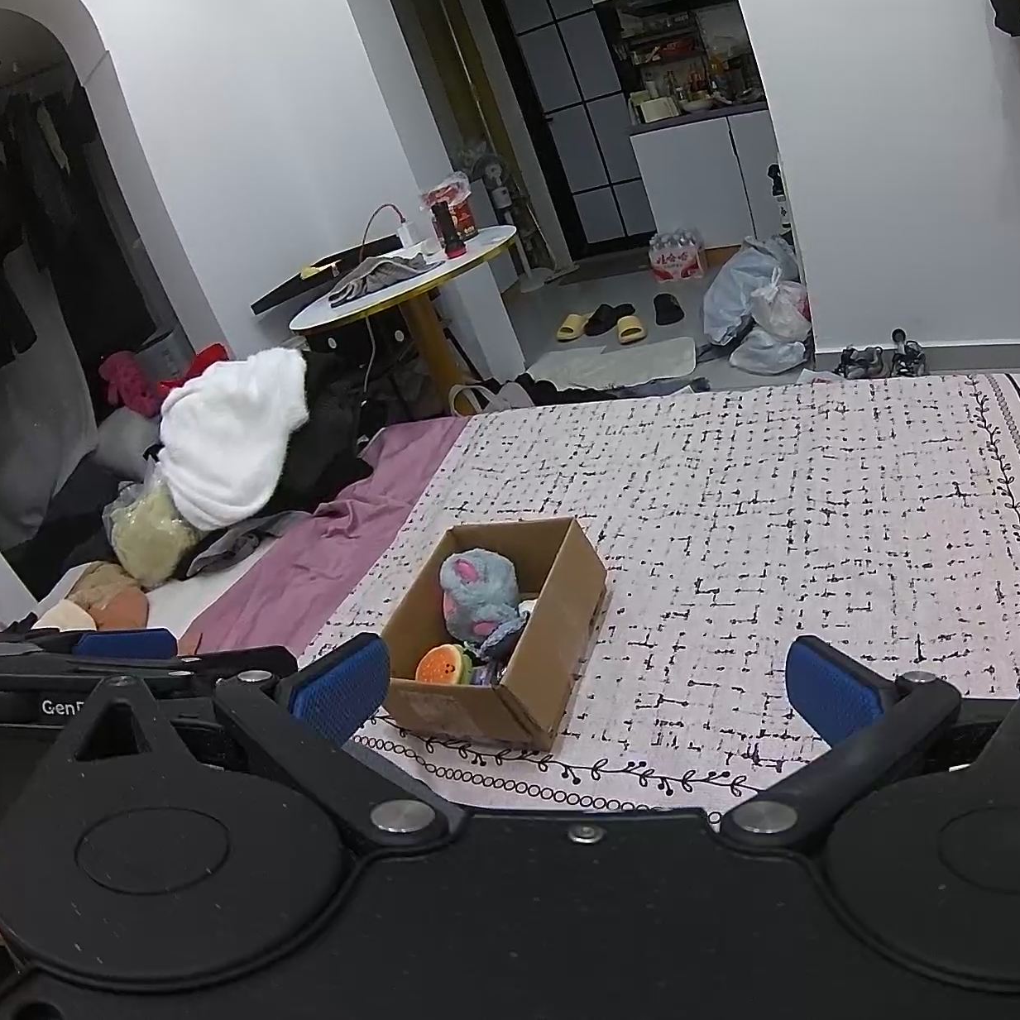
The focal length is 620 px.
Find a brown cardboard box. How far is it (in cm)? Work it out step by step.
Pixel: (560, 570)
Endpoints: (393, 611), (588, 638)
Size in the image = sqrt((588 - 393)^2 + (638 - 611)^2) = 197 px
True size ≈ 18.6 cm
Depth = focal length * true size / size in the image = 620 * 18.6 / 197 = 58.5 cm
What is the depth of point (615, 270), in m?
3.223
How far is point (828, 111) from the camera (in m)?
1.299
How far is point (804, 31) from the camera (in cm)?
117.8
